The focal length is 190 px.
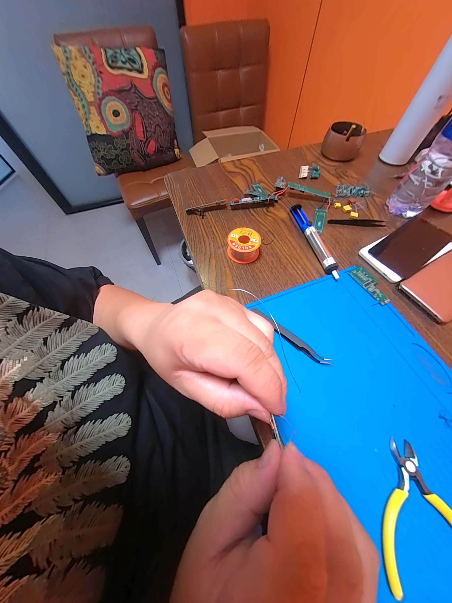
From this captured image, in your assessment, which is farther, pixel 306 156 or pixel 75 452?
pixel 306 156

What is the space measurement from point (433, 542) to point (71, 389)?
377mm

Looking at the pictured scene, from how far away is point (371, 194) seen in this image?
0.421 metres

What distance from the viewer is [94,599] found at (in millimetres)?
161

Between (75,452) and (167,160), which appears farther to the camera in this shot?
(167,160)

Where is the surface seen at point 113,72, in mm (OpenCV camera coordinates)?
(-454, -923, 786)

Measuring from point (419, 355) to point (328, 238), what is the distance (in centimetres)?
22.0

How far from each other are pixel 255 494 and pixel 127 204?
1.127m

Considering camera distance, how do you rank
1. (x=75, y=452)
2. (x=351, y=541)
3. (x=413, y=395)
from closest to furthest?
(x=351, y=541), (x=75, y=452), (x=413, y=395)

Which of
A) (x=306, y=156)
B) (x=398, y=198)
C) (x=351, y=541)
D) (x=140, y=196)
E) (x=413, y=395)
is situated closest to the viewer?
(x=351, y=541)

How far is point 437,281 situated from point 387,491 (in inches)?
11.56

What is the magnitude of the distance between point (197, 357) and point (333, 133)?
0.624 meters

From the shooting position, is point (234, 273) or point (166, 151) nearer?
point (234, 273)

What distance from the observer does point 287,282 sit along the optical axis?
30.9cm

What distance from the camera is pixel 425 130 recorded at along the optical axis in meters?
0.414

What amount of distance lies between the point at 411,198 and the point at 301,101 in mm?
1482

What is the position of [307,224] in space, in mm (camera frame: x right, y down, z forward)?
(145, -136, 347)

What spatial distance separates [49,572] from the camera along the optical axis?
138 millimetres

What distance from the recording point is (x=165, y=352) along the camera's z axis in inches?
5.03

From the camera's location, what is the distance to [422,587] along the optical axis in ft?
0.525

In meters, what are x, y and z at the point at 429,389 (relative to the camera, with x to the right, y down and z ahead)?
(0.242, 0.104, 0.232)

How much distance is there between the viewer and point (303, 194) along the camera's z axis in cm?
40.4

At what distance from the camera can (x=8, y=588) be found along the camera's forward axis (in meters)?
0.123
